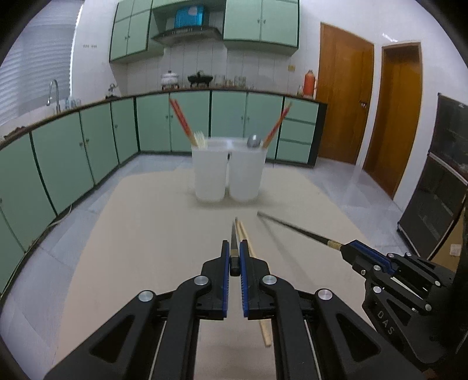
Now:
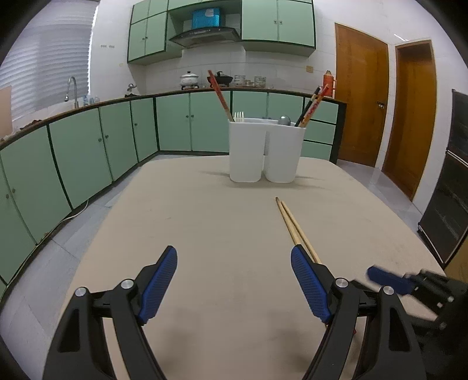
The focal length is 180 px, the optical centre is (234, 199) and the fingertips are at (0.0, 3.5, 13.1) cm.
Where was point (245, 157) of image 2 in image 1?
[208, 179]
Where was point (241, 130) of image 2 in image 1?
[203, 156]
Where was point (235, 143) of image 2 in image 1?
[198, 166]
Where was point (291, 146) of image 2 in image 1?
[252, 168]
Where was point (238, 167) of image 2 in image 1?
[202, 188]
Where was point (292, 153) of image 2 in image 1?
[253, 174]
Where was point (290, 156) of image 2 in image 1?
[252, 176]
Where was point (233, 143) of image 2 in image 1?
[196, 167]
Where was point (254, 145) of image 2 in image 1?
[216, 168]
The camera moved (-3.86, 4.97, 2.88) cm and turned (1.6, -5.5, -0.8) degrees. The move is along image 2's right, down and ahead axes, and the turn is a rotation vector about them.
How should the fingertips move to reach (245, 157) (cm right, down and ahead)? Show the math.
Same point in image 1: (208, 179)
Lens distortion: small
Without the rotation = (208, 179) rotated by (-1.6, 5.5, 0.8) degrees = (226, 184)
Parallax in y = 184 - 157 = 27 px
Pixels from centre = 184 - 199 = -15 px
Depth = (focal length × move down - pixels from centre × move ahead) / parallax = (180 × 4.97 - (-15) × 2.88) / 27 = (894.6 - (-43.2)) / 27 = 937.8 / 27 = 34.7 cm
Right of the camera ≈ 2.3 cm
Down from the camera ≈ -8.2 cm
From the fingertips = (right, down, depth) - fingertips = (2.3, -8.2, 34.7) - (0.0, 3.5, 13.1) = (2.3, -11.7, 21.6) cm
Between the fingers? no
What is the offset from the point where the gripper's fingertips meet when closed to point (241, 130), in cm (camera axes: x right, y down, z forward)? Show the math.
Same point in image 1: (203, 156)
Lens distortion: too large to triangulate
Depth by eye ≈ 30.5 cm
Right of the camera ≈ 1.4 cm
Down from the camera ≈ -12.2 cm
From the fingertips = (right, down, depth) - fingertips = (1.4, -12.2, 30.5) - (0.0, 3.5, 13.1) = (1.4, -15.7, 17.4) cm
Between the fingers? no
